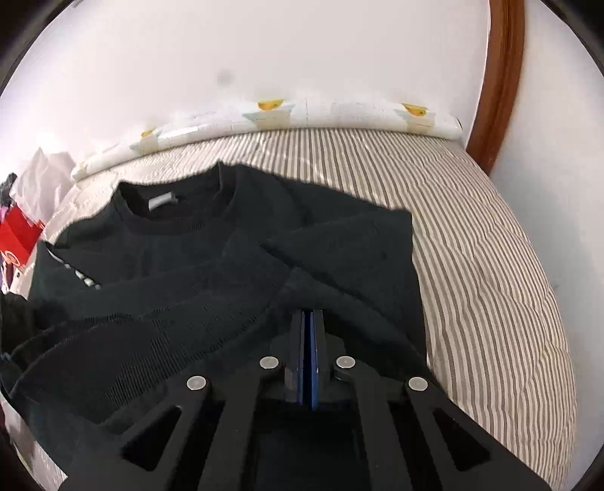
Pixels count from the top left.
**Depth of point 119,153 from the viewer (mm)?**
327

**Depth of point 133,252 from the viewer (mm)?**
207

**Depth of point 361,88 from the viewer (mm)?**
305

**Depth of point 432,262 from the viewer (mm)?**
194

**Depth of point 271,232 from the viewer (mm)?**
201

**Depth of point 186,173 from the viewer (mm)?**
301

**Give me the range from the camera to point 148,284. (in mm)**
174

